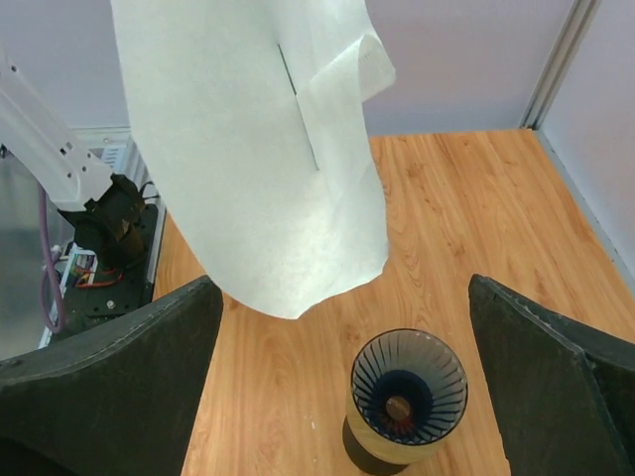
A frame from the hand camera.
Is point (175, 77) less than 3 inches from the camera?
no
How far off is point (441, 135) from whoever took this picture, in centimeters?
about 83.5 centimeters
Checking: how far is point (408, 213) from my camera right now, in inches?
about 28.0 inches
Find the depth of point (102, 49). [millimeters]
about 725 millimeters
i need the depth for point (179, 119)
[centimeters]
about 11.0 centimeters
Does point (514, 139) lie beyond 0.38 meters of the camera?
yes
